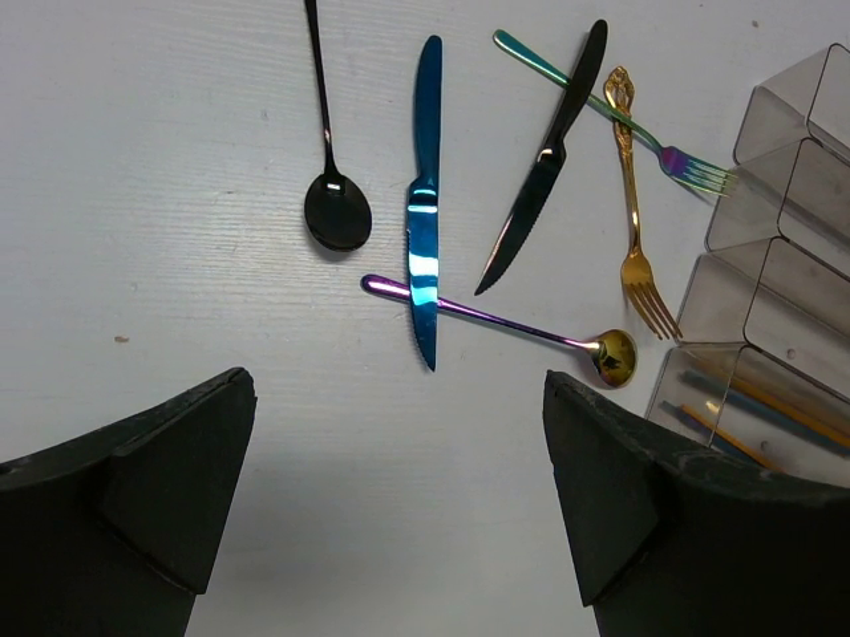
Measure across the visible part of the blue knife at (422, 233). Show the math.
Real size ≈ 20.0 cm
Opposite edges: (420, 350), (426, 42)
Size in the image = sqrt((426 - 420)^2 + (350 - 42)^2) = 308 px
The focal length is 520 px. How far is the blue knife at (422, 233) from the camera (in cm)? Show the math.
Depth = focal length * real size / size in the image = 520 * 20.0 / 308 = 33.8 cm
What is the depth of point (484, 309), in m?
0.344
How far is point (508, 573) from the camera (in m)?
0.340
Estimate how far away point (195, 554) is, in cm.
11.2
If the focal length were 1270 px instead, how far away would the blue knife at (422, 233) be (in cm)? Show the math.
Depth = focal length * real size / size in the image = 1270 * 20.0 / 308 = 82.5 cm
